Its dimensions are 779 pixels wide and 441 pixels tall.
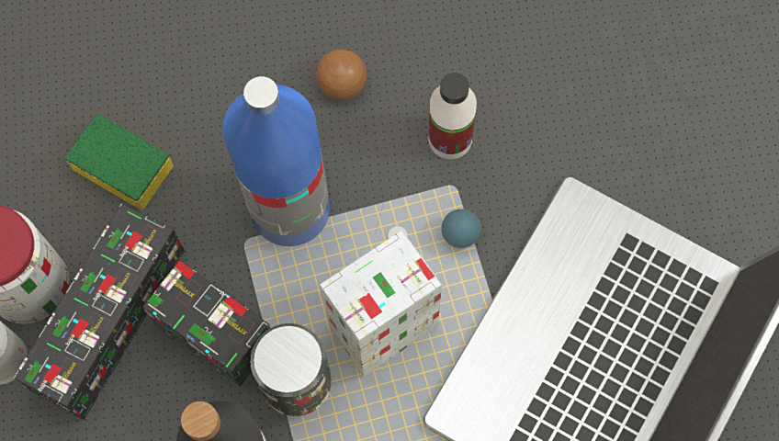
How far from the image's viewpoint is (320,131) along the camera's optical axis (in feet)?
4.923

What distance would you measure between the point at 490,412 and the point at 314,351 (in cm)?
20.6

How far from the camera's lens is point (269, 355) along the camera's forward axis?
51.33 inches

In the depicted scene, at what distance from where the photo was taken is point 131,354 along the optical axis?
55.93 inches

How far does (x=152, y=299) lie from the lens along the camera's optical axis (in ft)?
4.465

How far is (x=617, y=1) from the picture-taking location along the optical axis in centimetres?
154.9

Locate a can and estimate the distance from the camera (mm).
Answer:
(291, 369), 1299 mm

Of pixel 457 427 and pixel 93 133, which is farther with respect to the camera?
pixel 93 133

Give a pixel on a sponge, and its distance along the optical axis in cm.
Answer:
(119, 161), 145.4 cm

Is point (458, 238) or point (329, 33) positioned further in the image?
point (329, 33)

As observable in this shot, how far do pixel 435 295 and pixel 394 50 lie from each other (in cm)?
36.1

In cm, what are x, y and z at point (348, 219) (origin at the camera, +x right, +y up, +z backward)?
(-4.5, 0.2, -146.5)

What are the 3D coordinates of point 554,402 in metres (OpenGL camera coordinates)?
(0.171, -0.190, -1.383)

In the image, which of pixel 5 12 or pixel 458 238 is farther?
pixel 5 12

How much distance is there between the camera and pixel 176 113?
1.510m

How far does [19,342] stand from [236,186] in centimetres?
28.6

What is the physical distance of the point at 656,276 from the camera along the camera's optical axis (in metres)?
1.426

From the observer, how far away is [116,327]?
1357 millimetres

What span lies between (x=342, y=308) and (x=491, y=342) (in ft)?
0.697
